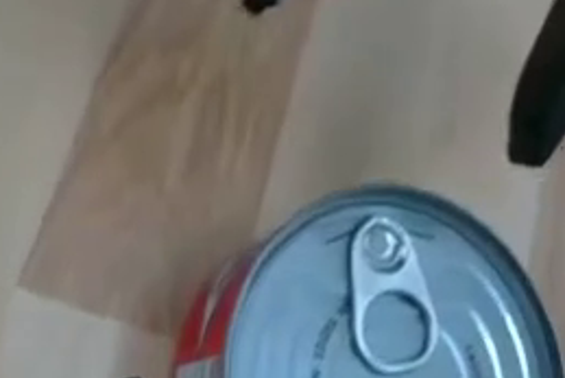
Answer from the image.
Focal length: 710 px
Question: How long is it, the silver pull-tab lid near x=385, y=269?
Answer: 3.1 centimeters

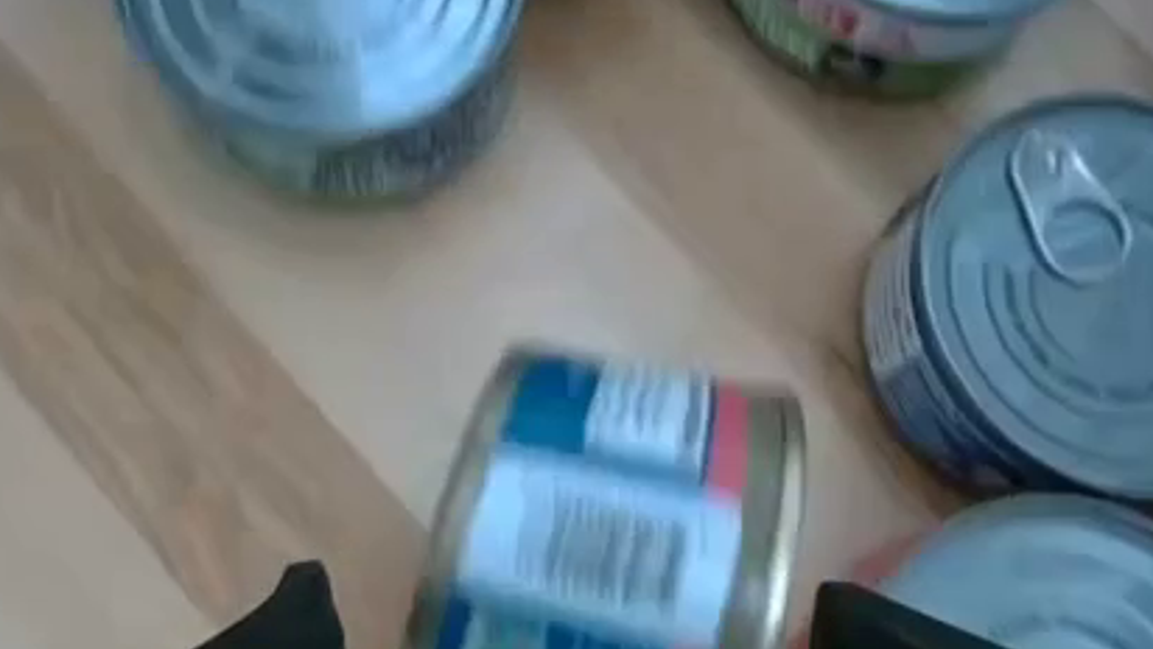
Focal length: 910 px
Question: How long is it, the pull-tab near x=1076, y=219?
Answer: 3.2 centimeters

